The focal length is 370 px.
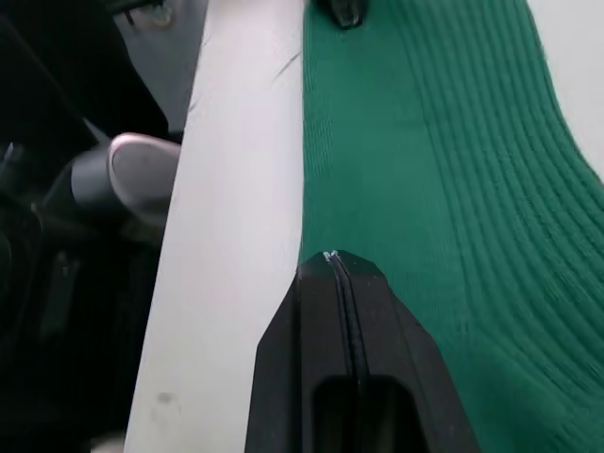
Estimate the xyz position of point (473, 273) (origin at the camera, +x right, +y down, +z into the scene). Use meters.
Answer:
(0.047, 0.014, 0.101)

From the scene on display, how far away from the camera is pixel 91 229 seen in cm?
26.3

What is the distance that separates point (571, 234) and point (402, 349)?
0.228ft

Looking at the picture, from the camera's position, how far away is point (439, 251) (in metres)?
0.10

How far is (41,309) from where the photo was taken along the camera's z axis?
197mm

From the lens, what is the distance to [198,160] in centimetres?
14.4

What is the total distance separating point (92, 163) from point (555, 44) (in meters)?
0.30

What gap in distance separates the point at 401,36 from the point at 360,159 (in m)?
0.06

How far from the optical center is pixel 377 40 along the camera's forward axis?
14.5cm

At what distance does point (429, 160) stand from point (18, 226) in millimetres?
227

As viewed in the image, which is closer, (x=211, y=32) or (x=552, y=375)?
(x=552, y=375)

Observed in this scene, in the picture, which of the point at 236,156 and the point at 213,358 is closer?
the point at 213,358

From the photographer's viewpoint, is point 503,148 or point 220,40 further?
point 220,40

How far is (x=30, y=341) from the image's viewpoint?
18.8cm

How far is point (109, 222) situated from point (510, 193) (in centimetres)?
27.5

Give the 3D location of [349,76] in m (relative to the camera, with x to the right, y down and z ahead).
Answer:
(0.019, -0.056, 0.140)

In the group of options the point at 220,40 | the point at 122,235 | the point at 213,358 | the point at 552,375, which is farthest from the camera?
the point at 122,235

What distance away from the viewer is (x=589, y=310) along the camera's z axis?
9.0 centimetres

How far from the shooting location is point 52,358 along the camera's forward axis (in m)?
0.20

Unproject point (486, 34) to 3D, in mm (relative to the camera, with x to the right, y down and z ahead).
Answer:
(68, -69, 132)

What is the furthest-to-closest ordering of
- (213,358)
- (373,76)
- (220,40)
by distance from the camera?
1. (220,40)
2. (373,76)
3. (213,358)

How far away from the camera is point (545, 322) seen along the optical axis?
92mm

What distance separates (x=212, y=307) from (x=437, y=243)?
70 millimetres
